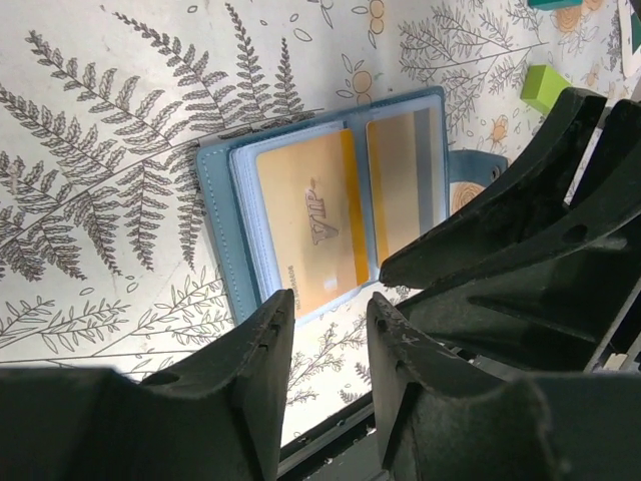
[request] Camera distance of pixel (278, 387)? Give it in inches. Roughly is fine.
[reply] 4 inches
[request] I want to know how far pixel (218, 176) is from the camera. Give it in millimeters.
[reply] 186 millimeters
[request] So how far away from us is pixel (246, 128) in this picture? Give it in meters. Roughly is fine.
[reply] 0.19 meters
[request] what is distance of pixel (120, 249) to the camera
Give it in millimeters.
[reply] 175 millimeters
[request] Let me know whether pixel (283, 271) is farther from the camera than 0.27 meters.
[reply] No
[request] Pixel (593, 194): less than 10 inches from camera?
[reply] Yes
